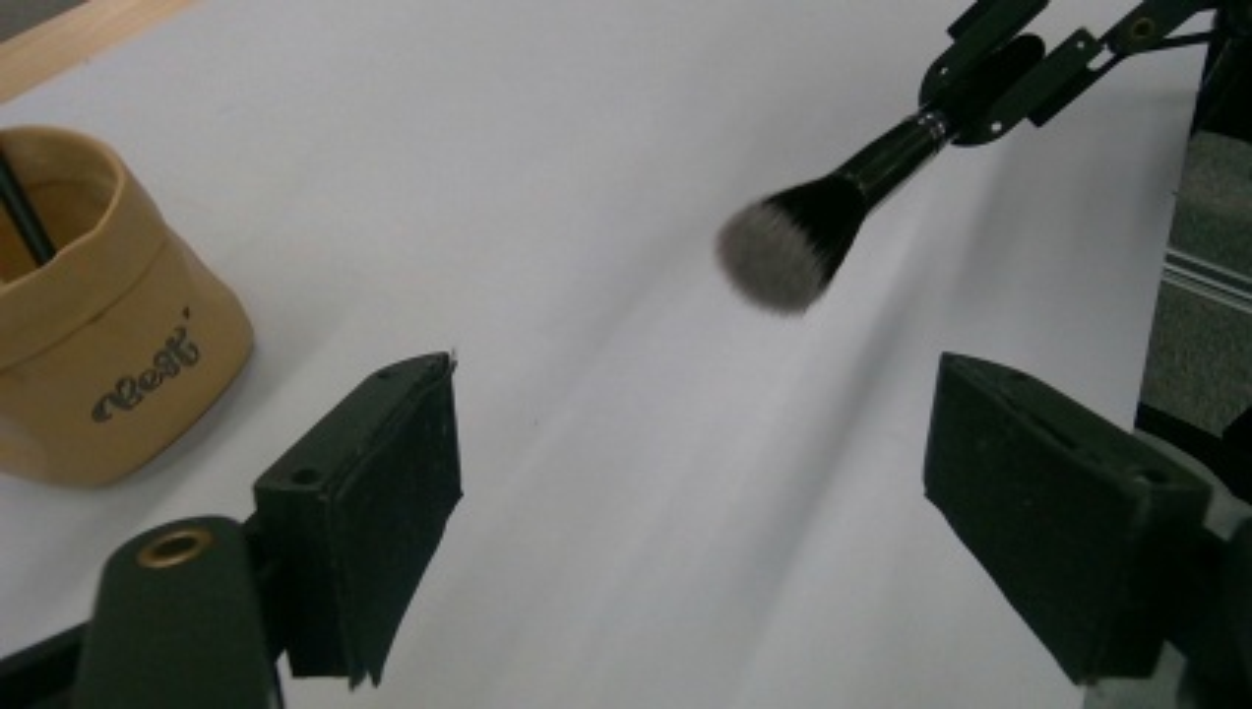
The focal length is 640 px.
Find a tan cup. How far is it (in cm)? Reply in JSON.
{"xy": [122, 323], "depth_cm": 17.8}
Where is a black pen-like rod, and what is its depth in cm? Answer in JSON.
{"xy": [25, 214], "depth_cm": 18.3}
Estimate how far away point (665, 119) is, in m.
0.314
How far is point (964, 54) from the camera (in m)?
0.179
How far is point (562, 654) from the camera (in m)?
0.182
